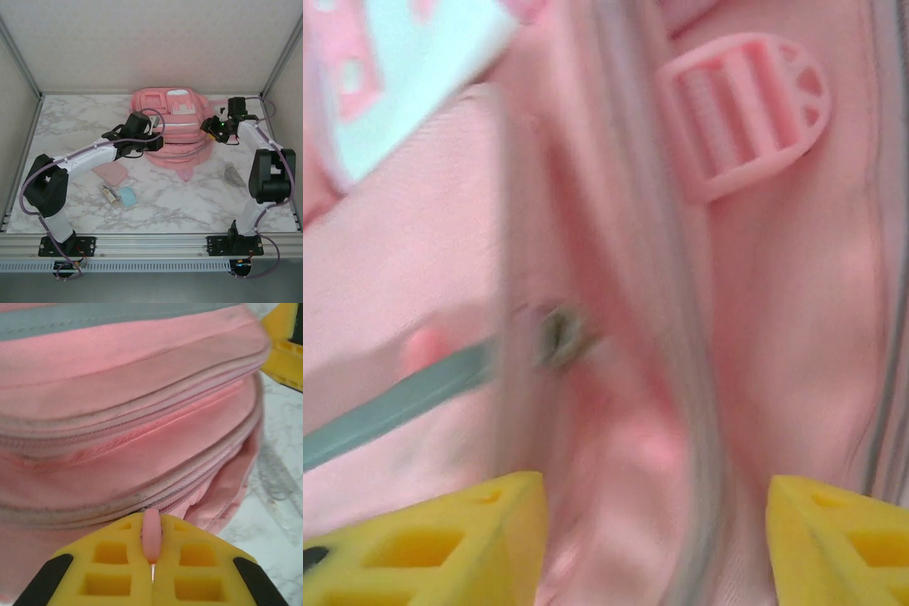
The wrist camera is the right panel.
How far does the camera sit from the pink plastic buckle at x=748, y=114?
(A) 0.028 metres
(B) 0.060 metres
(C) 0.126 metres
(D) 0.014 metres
(C)
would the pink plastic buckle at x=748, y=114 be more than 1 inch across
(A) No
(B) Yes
(B)
